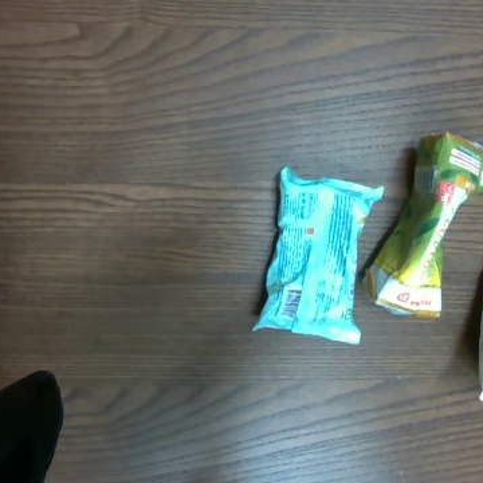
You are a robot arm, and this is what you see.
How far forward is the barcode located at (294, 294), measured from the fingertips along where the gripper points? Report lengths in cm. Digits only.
21
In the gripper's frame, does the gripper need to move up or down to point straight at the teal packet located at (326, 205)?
down
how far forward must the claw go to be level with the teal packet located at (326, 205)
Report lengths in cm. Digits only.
23
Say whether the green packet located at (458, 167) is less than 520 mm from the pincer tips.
yes
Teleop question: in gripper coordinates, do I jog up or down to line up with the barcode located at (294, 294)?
down
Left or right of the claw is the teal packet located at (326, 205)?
right
